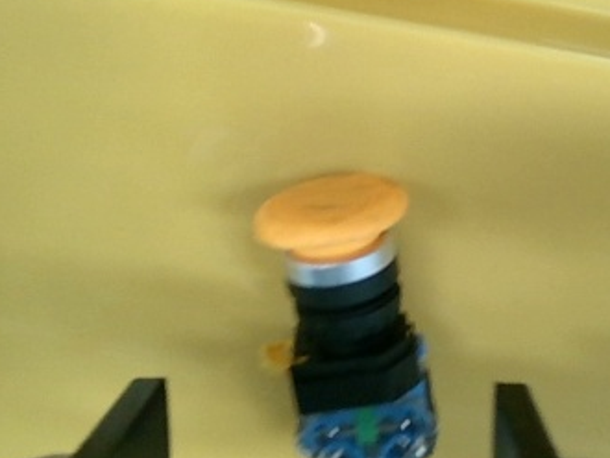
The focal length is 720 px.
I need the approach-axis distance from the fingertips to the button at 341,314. About 16 millimeters
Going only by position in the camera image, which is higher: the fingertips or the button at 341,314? The button at 341,314
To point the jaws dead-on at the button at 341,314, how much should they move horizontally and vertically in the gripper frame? Right by 0 millimeters / up by 18 millimeters
